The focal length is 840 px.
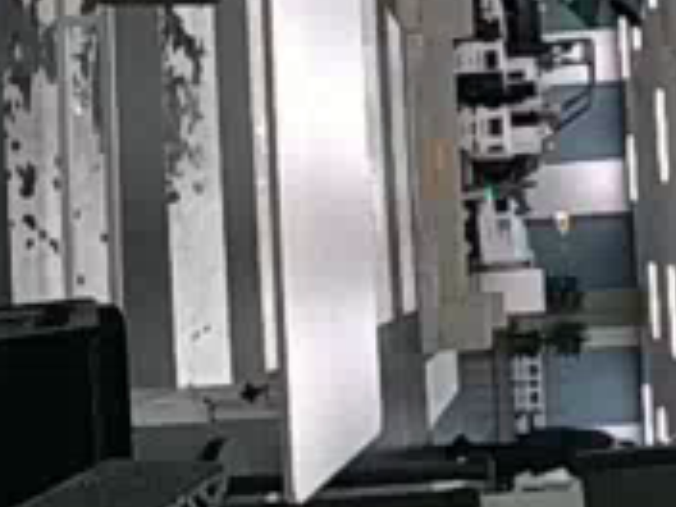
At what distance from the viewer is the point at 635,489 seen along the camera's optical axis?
1533 mm

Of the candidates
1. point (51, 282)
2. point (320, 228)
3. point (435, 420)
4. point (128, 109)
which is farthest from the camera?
point (435, 420)

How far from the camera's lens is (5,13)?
6.408 ft

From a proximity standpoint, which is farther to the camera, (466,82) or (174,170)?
(466,82)

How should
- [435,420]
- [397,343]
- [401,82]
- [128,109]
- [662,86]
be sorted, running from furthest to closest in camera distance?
1. [662,86]
2. [435,420]
3. [401,82]
4. [397,343]
5. [128,109]

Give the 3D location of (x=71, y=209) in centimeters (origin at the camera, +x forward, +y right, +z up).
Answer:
(205.0, -57.9, 10.2)

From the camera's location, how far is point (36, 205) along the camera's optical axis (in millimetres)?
2026

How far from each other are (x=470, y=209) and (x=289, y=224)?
7940mm

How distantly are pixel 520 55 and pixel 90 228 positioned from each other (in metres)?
8.19

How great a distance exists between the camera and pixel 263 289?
3.35 meters

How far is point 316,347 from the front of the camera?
1.41 meters

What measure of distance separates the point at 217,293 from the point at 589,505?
66.02 inches

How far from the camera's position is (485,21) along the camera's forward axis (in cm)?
867.2

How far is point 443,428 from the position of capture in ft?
24.88

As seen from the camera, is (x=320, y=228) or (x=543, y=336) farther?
(x=543, y=336)

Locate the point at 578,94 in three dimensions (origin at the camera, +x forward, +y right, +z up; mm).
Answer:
(9829, 2923, 1957)

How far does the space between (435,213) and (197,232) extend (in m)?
4.33

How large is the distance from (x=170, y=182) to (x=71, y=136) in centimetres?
56.0

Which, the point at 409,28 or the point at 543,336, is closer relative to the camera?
the point at 409,28

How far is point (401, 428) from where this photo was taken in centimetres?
569.5

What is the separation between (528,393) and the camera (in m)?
10.40

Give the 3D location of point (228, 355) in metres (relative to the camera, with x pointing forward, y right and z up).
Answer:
(2.988, -0.348, -0.343)

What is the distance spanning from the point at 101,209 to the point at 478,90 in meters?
7.20
